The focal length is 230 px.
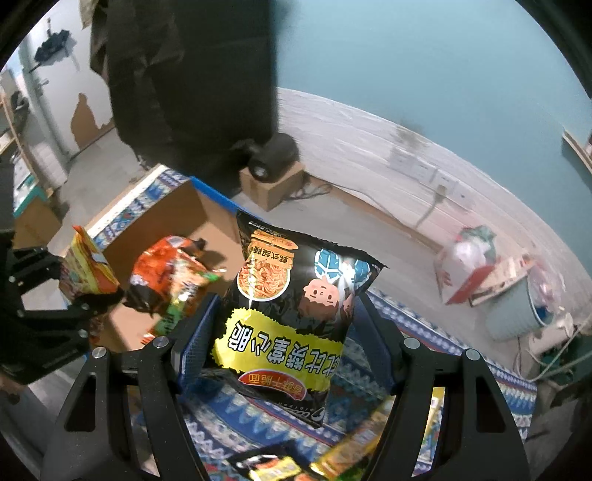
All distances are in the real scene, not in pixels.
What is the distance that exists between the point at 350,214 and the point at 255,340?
2.990 ft

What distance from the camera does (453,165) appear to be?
572mm

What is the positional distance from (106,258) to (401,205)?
935 millimetres

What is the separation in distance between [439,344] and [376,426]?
16.6cm

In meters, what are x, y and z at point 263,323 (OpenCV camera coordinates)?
(-0.010, 0.035, 0.090)

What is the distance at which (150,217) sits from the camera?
12.81 inches

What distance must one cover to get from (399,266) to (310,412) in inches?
32.77

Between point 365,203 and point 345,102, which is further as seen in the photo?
point 365,203

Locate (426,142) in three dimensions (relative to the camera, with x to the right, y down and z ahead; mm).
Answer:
(453, -315, 591)

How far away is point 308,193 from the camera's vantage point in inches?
39.73

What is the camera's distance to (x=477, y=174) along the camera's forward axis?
524mm

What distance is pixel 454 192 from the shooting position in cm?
62.6

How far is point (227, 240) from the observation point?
41.4cm

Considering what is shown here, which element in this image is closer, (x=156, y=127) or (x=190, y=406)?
(x=190, y=406)

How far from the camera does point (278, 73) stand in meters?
0.73

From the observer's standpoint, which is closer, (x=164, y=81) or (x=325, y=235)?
(x=164, y=81)

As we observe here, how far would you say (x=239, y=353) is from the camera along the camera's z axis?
86 mm
